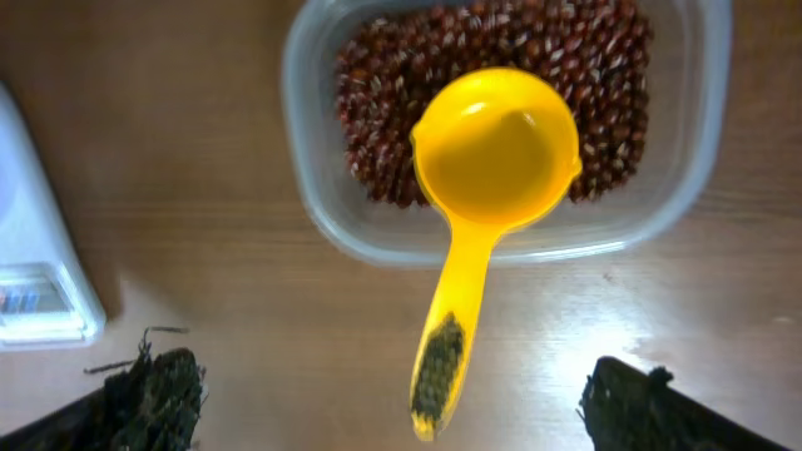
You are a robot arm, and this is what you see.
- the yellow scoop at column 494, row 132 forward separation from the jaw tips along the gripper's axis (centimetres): 10.1
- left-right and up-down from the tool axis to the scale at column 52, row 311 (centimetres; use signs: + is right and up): (-24.2, -10.0)
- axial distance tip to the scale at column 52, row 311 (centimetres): 15.7
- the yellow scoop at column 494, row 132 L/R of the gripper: right
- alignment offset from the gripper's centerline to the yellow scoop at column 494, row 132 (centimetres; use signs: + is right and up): (4.0, 3.5)
